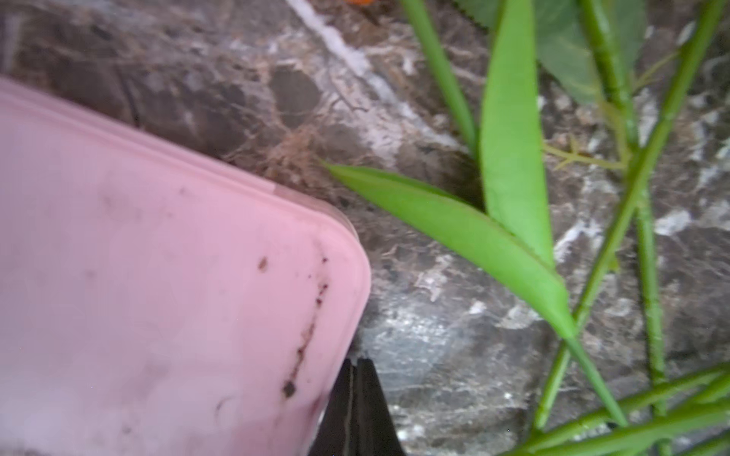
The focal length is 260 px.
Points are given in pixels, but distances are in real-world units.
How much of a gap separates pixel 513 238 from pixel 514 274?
1.2 centimetres

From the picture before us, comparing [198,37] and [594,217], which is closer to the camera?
[198,37]

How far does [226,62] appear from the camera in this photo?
0.076 metres

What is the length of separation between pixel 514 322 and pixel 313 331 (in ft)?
0.285

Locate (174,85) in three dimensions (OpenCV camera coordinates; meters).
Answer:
(-0.054, -0.039, 0.076)

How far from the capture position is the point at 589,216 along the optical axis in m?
0.104

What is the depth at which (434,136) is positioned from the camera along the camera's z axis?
0.089 m

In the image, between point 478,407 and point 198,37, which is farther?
point 478,407

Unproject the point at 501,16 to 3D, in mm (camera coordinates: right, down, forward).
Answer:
(37, -50, 64)

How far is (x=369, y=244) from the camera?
94 millimetres

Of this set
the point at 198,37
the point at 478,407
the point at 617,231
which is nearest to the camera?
the point at 198,37

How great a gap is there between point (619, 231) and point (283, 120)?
127 millimetres

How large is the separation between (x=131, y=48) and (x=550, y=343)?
0.186 metres

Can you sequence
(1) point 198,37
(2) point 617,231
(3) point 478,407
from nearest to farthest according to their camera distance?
(1) point 198,37 → (2) point 617,231 → (3) point 478,407

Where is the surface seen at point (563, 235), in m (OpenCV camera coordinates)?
(0.085, 0.003, 0.104)

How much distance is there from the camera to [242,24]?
75mm

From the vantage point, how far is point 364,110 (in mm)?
84

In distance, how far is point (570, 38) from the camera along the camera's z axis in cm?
8.7

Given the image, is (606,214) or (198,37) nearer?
(198,37)

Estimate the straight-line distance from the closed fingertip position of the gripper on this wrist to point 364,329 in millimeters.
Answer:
14

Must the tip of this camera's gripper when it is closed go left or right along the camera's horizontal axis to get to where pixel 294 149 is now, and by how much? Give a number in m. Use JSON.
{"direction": "left", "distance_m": 0.021}

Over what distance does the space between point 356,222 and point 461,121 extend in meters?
0.046

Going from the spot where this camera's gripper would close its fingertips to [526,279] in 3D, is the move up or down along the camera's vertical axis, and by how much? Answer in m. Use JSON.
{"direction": "up", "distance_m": 0.034}

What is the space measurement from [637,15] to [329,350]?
15.2cm

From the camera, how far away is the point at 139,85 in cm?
7.4

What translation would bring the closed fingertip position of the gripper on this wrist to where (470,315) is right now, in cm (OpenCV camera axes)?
(4.8, -1.6, 1.2)

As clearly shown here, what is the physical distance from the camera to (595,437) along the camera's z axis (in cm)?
11.0
